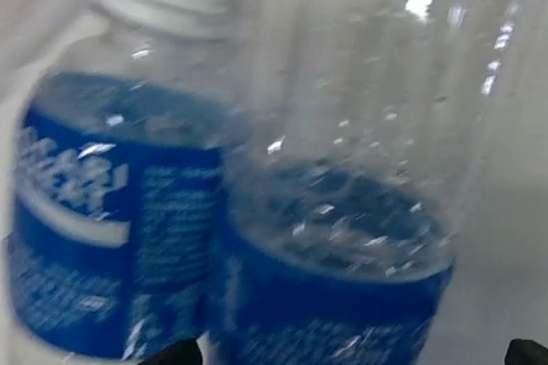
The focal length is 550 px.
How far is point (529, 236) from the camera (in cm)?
16.6
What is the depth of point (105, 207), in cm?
13.1
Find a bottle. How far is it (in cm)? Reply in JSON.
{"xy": [125, 128], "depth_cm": 12.8}
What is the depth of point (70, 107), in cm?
12.9
